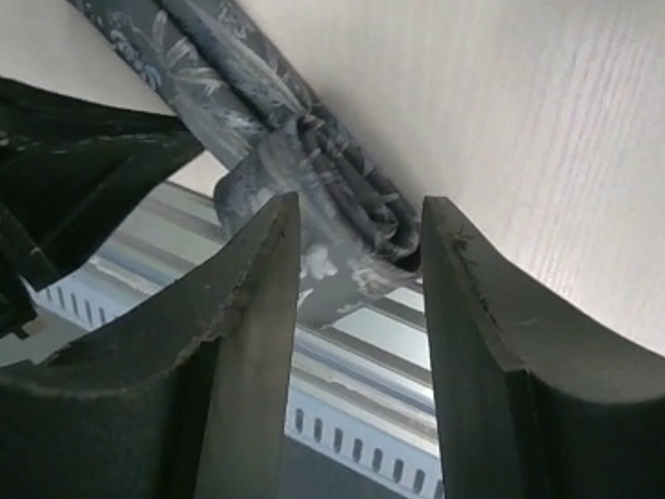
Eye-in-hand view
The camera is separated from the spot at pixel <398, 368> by 0.300 m.
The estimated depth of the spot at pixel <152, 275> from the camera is 0.337 m.
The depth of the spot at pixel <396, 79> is 0.246 m.
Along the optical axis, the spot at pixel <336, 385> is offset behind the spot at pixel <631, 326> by 0.075 m.
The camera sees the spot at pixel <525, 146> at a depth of 0.233 m.
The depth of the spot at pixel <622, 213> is 0.227 m.
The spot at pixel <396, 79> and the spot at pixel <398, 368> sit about 0.119 m from each other.
